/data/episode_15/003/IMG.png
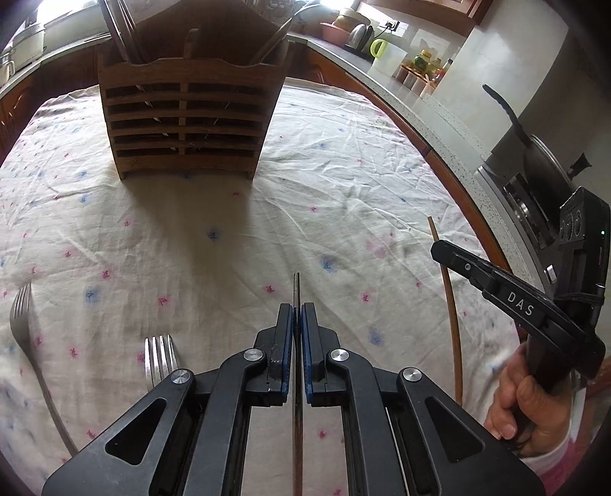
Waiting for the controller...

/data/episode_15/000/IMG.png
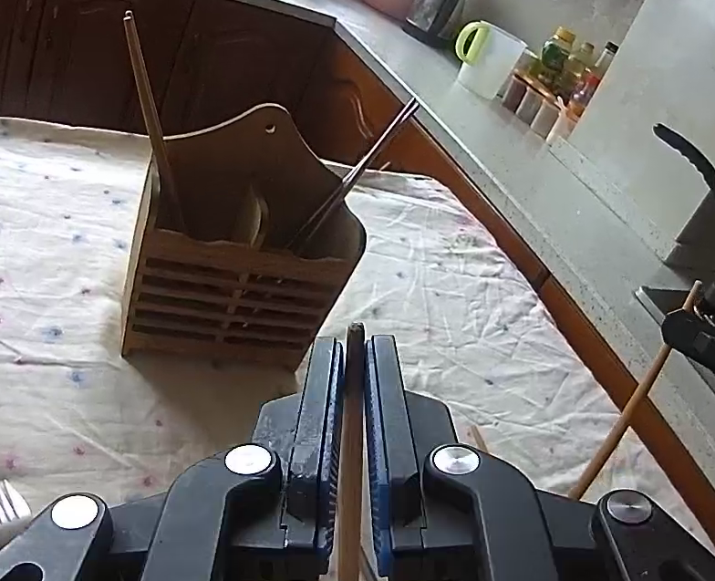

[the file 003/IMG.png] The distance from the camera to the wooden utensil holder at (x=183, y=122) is 154 millimetres.
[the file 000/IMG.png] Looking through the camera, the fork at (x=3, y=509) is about 252 millimetres away.
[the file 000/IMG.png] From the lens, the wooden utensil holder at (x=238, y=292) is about 374 millimetres away.
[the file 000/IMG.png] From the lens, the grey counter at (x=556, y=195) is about 910 millimetres away.
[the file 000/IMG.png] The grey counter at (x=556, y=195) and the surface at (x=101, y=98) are 1088 millimetres apart.
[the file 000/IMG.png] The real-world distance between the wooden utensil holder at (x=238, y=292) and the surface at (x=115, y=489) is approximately 155 millimetres.
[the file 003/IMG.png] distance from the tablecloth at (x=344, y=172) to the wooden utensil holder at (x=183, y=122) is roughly 197 millimetres
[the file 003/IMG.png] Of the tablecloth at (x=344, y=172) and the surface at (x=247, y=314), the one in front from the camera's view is the surface at (x=247, y=314).
